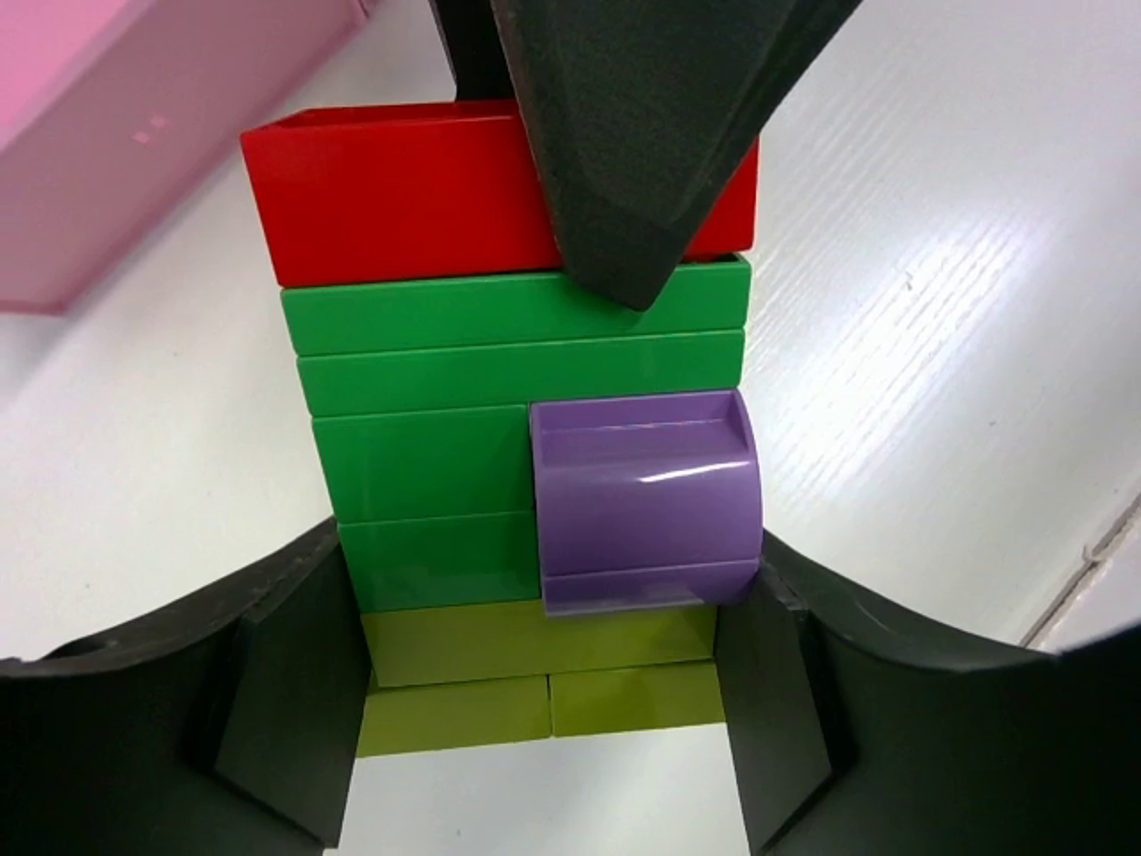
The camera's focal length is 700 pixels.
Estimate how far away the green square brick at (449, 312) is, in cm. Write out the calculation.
Physical size: about 6.3 cm
Edges: (289, 324), (748, 292)
Apparent size = sqrt((748 - 289)^2 + (324 - 292)^2) = 460 px
Distance from the camera = focal length * physical size / apparent size = 700 * 6.3 / 460 = 9.6 cm
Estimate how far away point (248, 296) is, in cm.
24.1
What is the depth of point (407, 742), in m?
0.135
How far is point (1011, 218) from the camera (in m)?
0.253
